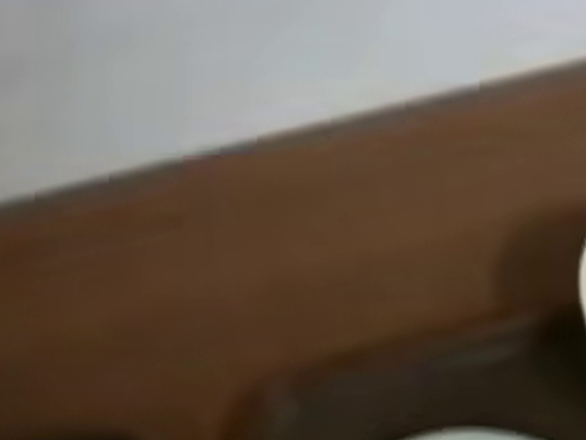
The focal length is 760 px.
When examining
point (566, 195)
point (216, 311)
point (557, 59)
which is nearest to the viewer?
point (216, 311)

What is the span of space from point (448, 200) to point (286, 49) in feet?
0.547

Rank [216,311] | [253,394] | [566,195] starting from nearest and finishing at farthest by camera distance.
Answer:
[253,394] < [216,311] < [566,195]

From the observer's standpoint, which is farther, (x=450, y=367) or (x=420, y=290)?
(x=420, y=290)

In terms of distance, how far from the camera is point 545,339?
497mm

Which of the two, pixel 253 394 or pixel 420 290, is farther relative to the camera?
pixel 420 290

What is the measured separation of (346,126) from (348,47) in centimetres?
7.0

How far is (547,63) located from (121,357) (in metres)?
0.431

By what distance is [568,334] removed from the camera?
1.637 ft

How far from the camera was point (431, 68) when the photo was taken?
642 mm

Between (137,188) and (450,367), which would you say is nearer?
(450,367)

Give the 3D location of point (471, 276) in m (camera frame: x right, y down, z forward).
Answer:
(0.120, 0.040, 0.536)

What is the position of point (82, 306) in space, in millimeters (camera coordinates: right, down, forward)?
(-155, 63, 536)

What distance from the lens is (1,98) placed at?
21.50 inches

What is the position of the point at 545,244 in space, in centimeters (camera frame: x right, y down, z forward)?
(17.3, 1.8, 55.2)

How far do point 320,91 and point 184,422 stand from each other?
0.969 ft

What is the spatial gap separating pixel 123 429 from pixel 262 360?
4.03 inches

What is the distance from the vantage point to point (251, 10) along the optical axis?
0.556m

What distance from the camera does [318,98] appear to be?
2.076 ft

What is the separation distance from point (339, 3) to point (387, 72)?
0.274 feet

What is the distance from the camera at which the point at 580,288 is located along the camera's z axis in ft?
1.717

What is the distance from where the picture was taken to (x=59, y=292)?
0.546 meters

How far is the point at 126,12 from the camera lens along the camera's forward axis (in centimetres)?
52.8
